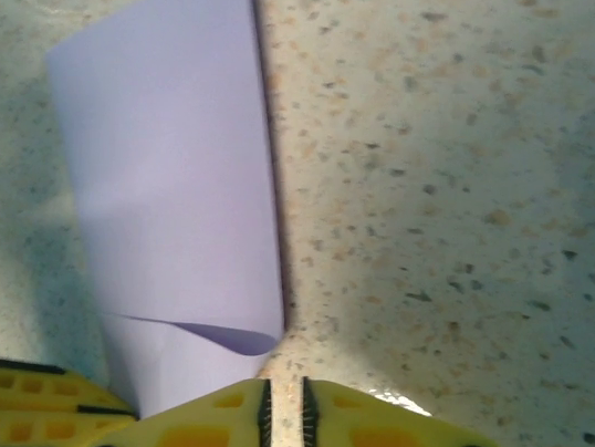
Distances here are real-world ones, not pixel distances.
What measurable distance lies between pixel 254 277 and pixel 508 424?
2.71 inches

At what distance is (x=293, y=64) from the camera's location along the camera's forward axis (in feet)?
0.348

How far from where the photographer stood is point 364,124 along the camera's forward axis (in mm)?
97

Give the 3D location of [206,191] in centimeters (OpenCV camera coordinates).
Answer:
(-2.7, -0.9, 12.8)

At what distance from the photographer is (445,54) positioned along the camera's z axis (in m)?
0.085

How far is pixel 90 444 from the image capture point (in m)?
0.137

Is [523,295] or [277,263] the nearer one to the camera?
[523,295]

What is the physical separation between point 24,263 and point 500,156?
22.1 cm

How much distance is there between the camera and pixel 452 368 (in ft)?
0.295

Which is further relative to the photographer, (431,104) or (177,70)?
(177,70)

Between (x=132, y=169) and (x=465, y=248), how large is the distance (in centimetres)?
11.3

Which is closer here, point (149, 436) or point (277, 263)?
point (149, 436)

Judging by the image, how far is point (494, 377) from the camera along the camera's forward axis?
8.5 cm

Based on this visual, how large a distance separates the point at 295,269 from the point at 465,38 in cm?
6.3

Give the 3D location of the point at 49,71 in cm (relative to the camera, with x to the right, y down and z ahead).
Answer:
(-10.3, -6.3, 17.7)

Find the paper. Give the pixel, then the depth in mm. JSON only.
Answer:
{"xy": [175, 182], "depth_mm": 136}

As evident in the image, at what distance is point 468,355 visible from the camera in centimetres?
8.8

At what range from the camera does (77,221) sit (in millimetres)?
176
